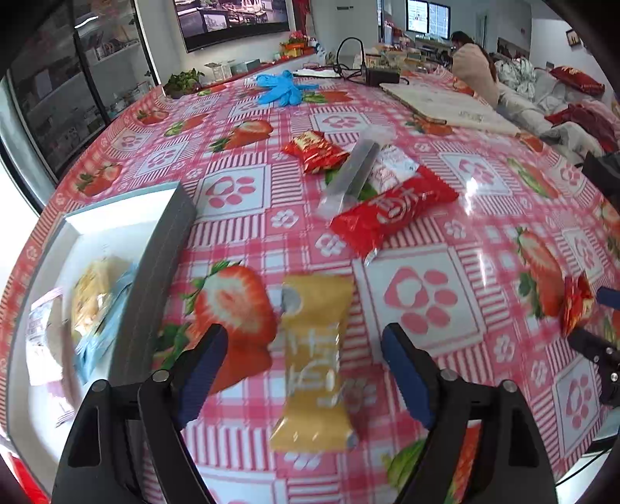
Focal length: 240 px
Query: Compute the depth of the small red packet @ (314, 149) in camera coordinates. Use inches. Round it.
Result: approximately 7 in
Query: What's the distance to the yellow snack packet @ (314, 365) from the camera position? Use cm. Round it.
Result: approximately 10 cm
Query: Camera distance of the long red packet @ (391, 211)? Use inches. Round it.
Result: approximately 5 in
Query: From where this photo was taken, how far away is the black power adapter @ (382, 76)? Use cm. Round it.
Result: approximately 35 cm
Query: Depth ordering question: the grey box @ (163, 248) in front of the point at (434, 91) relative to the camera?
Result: yes
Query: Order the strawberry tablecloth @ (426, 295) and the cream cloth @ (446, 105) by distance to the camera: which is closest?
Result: the strawberry tablecloth
